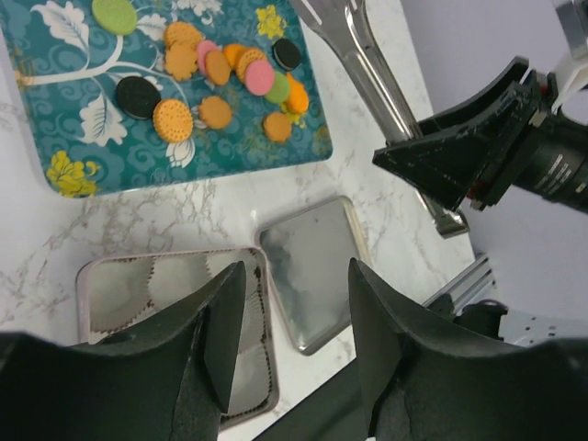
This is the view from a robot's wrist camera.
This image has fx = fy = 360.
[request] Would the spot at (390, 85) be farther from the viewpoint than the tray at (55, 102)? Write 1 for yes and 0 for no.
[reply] 0
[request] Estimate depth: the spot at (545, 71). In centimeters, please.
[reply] 66.9 centimeters.
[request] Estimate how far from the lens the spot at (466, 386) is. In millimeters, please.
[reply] 50 millimeters.
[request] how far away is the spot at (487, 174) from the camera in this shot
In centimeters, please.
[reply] 26.8 centimeters.
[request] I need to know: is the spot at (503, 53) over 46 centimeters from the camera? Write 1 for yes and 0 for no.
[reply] 1
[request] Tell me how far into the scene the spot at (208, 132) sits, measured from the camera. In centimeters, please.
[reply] 44.3 centimeters.
